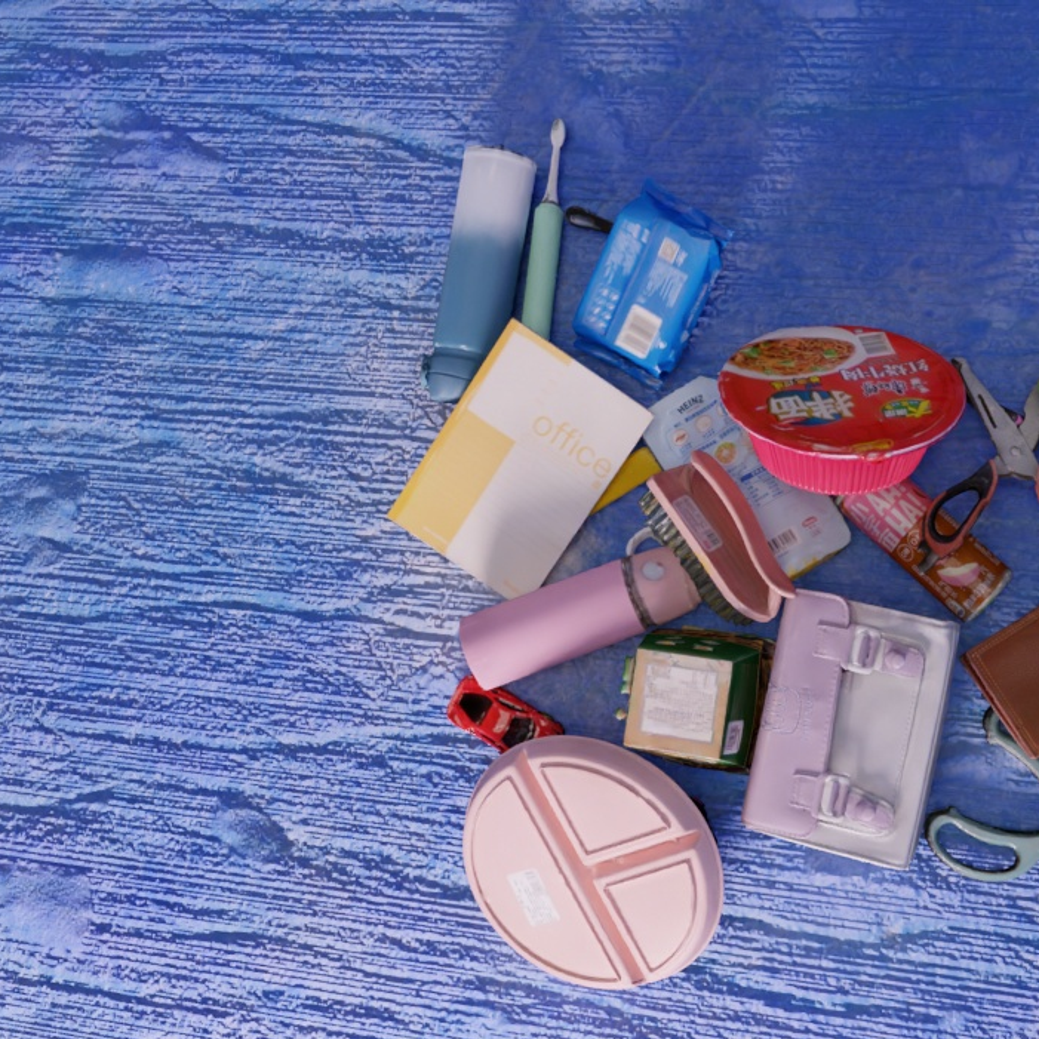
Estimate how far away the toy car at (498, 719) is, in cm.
116.1
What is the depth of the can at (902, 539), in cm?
109.4
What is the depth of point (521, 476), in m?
1.145
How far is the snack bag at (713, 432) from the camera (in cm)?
113.4
